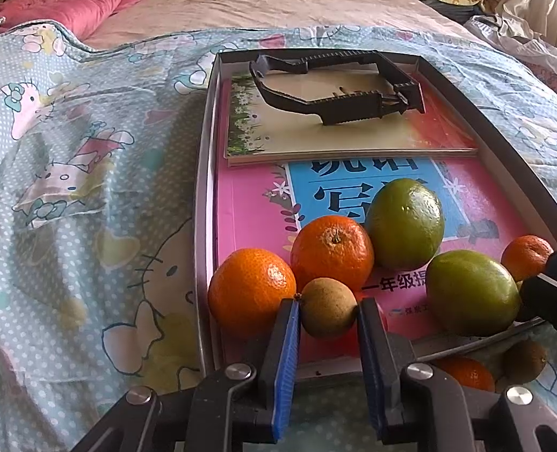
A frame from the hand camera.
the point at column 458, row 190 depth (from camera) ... 21.5 centimetres
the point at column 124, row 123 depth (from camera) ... 26.3 centimetres
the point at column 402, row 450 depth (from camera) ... 11.9 centimetres
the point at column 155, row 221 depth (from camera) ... 19.8 centimetres
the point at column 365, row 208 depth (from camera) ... 20.2 centimetres
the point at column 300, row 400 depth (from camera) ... 13.6 centimetres
